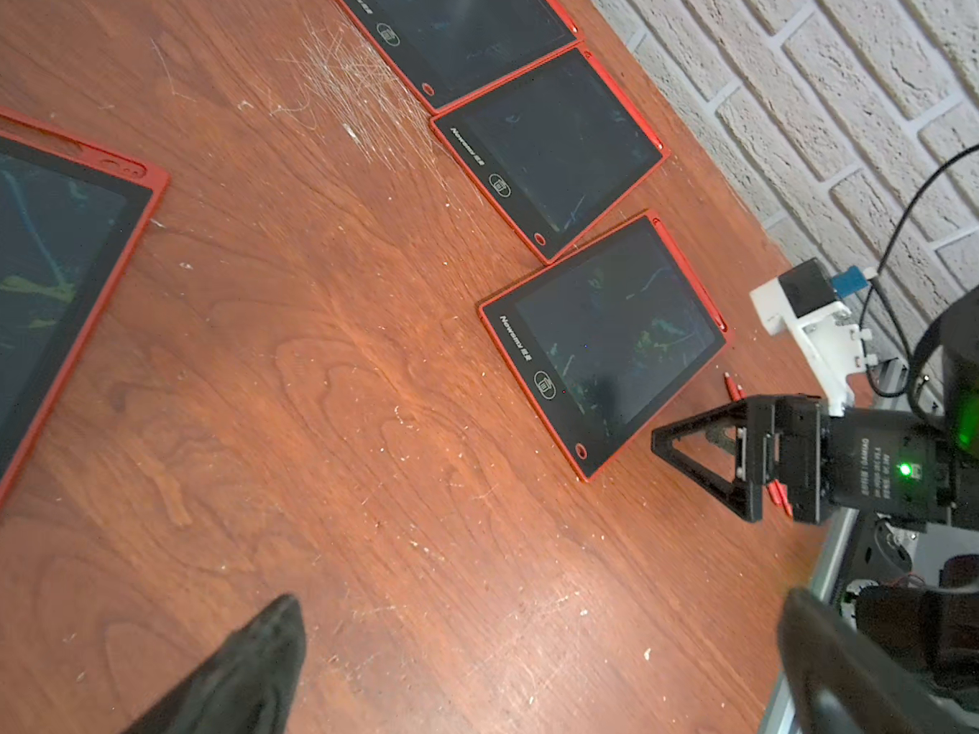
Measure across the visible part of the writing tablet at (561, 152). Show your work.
True span ≈ 14.0 cm
Edges: (505, 83), (607, 210)
Span in the image = √((607 − 505)² + (210 − 83)²) = 163 px
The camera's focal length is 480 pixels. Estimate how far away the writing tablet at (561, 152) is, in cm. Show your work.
Depth = focal length × true span ÷ span in the image = 480 × 14.0 ÷ 163 = 41.2 cm
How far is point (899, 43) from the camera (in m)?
0.416
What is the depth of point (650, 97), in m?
0.526
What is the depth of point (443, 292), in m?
0.341
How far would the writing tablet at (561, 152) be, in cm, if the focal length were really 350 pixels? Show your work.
Depth = focal length × true span ÷ span in the image = 350 × 14.0 ÷ 163 = 30.1 cm
